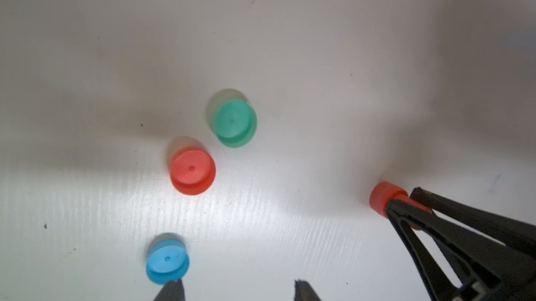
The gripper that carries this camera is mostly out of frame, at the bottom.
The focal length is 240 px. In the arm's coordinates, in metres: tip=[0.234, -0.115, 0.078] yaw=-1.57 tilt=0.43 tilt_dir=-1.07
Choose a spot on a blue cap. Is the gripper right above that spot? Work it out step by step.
Blue cap: at (168, 263)
Going straight down, the gripper lands at: (197, 212)
Error right in the picture ~ -0.021 m
Error up in the picture ~ -0.029 m
Picture right, in the arm's axes = (cos(yaw), sin(yaw)) = (cos(-1.57), sin(-1.57)) = (0.001, -1.000)
Picture up, in the arm's axes = (-sin(yaw), cos(yaw)) = (1.000, 0.001)
Move = error right * picture right + error up * picture up = -0.021 * (0.001, -1.000) + (-0.029) * (1.000, 0.001) = (-0.029, 0.021) m
Goal = tip + move = (0.234, -0.115) + (-0.029, 0.021) = (0.205, -0.094) m
Distance to move = sqrt((-0.029)**2 + 0.021**2) = 0.036 m
Lined up (within 0.02 m)? 0.036 >= 0.02, so no
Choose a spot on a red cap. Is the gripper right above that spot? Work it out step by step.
Red cap: at (192, 171)
Going straight down, the gripper lands at: (197, 212)
Error right in the picture ~ -0.003 m
Error up in the picture ~ 0.028 m
Picture right, in the arm's axes = (cos(yaw), sin(yaw)) = (cos(-1.57), sin(-1.57)) = (0.001, -1.000)
Picture up, in the arm's axes = (-sin(yaw), cos(yaw)) = (1.000, 0.001)
Move = error right * picture right + error up * picture up = -0.003 * (0.001, -1.000) + 0.028 * (1.000, 0.001) = (0.028, 0.003) m
Goal = tip + move = (0.234, -0.115) + (0.028, 0.003) = (0.262, -0.112) m
Distance to move = sqrt(0.028**2 + 0.003**2) = 0.028 m
Lined up (within 0.02 m)? 0.028 >= 0.02, so no
